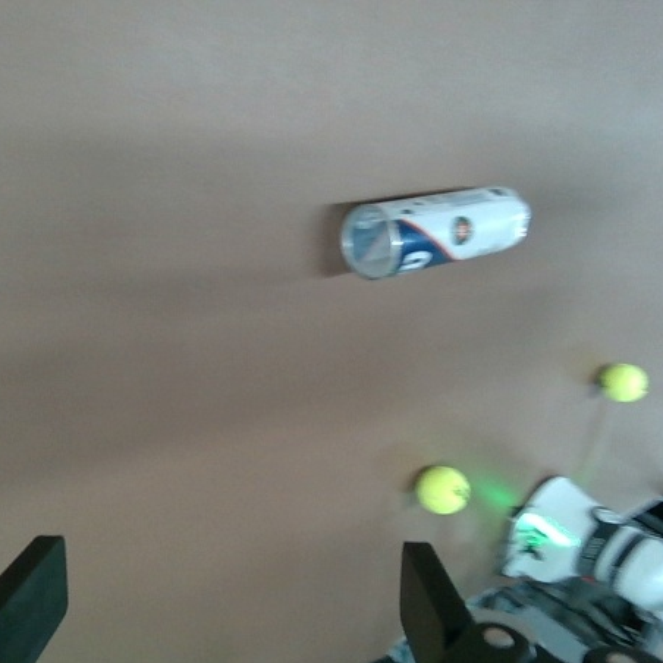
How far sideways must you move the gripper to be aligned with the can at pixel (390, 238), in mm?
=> 124 mm to the right.
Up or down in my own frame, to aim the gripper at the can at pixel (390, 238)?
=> Up.
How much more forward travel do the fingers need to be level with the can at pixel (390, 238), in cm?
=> ~39.0 cm.
